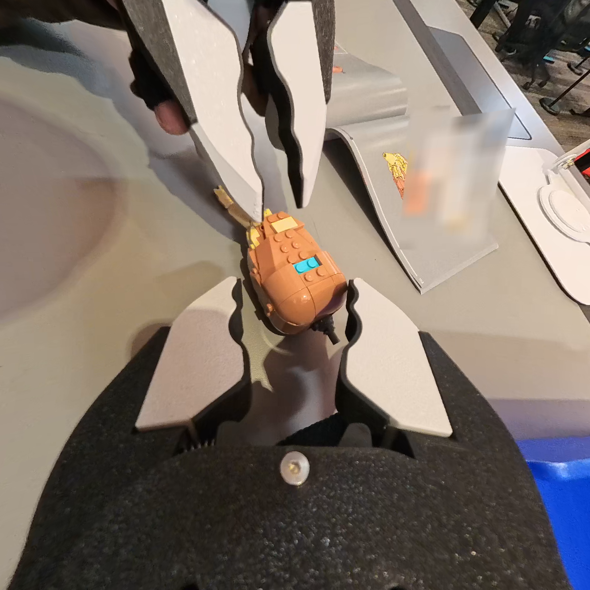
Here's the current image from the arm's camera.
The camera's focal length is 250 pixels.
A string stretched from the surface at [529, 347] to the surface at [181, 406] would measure 290 mm.
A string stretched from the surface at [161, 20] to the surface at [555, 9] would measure 4171 mm.
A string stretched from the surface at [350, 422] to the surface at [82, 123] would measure 267 mm.
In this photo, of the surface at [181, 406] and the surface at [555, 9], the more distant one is the surface at [555, 9].
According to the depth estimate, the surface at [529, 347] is 224 mm from the camera.
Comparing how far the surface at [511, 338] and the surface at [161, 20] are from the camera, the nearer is the surface at [161, 20].
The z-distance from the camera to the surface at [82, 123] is 186 mm.
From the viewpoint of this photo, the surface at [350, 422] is 76 mm away.
